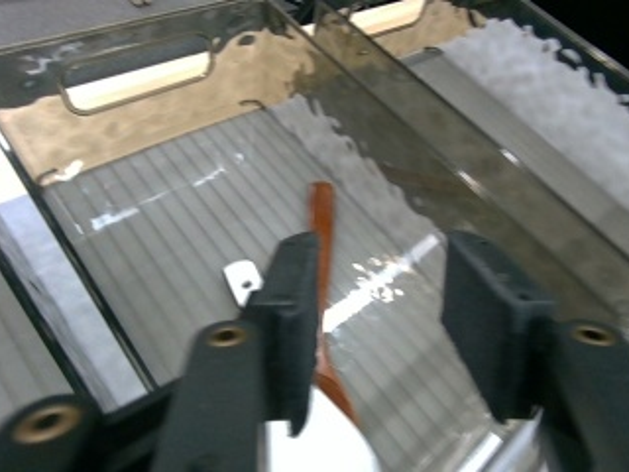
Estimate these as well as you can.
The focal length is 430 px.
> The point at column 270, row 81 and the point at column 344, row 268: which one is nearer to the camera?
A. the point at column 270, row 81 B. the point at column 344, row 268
B.
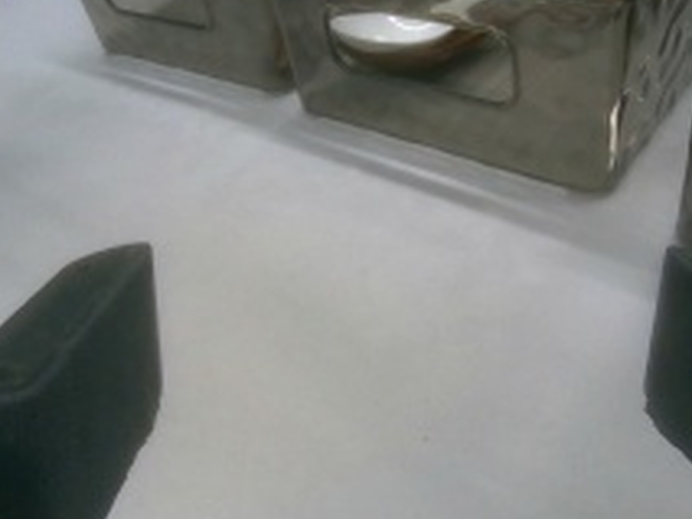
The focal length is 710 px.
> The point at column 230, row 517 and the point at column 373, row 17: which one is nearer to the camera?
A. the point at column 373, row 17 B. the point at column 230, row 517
B.
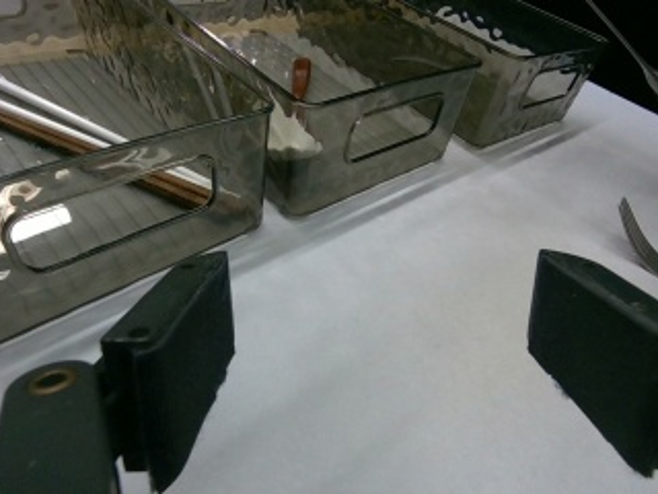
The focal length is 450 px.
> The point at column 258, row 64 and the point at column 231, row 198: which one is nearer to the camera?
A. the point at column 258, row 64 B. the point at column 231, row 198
B.
